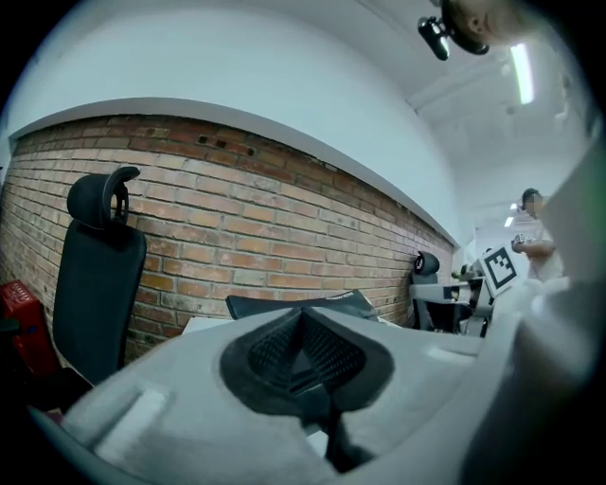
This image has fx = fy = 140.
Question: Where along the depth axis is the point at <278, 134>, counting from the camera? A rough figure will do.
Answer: Roughly 44 centimetres

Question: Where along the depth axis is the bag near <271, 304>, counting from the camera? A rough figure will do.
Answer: Roughly 19 centimetres

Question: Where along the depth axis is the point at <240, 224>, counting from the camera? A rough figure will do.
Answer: Roughly 46 centimetres

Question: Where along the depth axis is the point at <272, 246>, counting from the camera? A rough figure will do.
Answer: Roughly 51 centimetres

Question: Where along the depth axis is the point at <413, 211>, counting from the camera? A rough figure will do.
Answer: Roughly 87 centimetres

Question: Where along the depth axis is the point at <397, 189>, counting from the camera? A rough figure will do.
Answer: Roughly 66 centimetres

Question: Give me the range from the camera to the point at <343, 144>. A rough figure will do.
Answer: Roughly 49 centimetres

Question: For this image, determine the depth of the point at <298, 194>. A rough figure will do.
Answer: Roughly 56 centimetres

